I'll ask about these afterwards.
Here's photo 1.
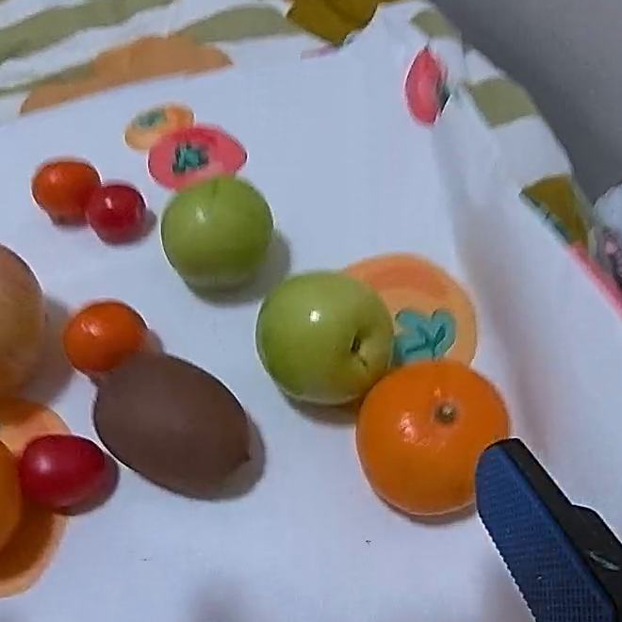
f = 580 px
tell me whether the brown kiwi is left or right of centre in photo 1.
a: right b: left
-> b: left
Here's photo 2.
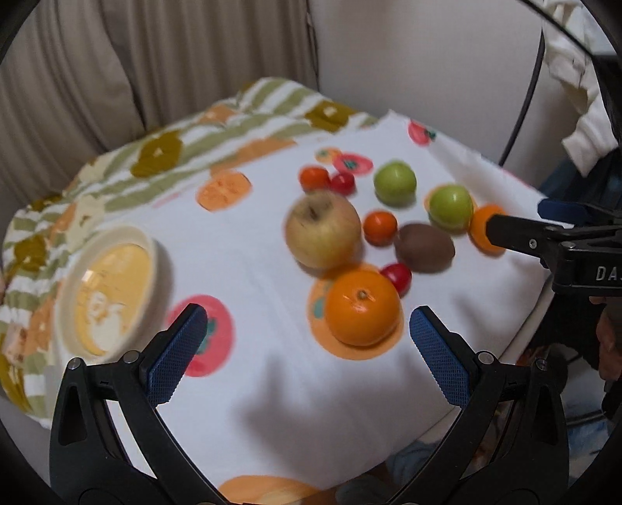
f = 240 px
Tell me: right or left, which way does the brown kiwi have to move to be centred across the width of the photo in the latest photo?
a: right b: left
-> b: left
